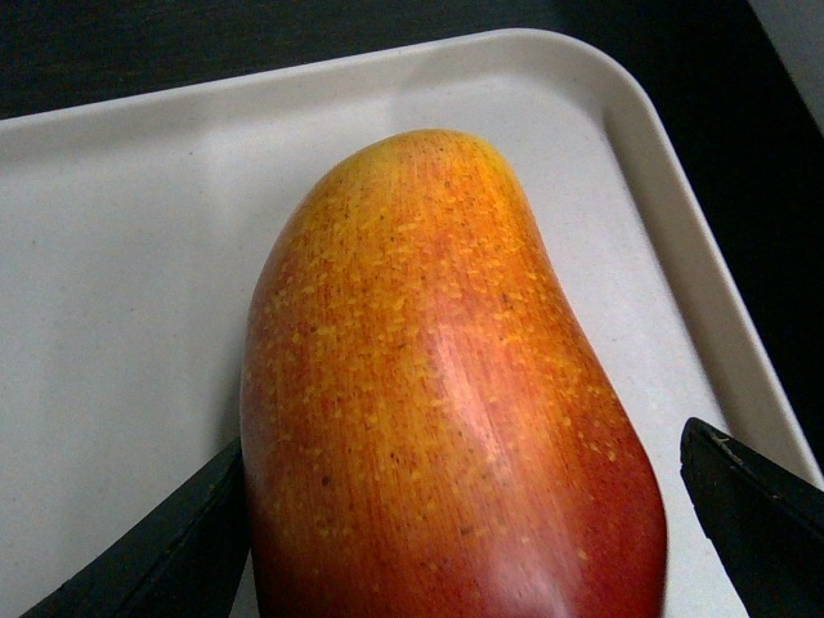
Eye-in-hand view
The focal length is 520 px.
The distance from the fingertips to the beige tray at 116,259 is 3.7 inches.
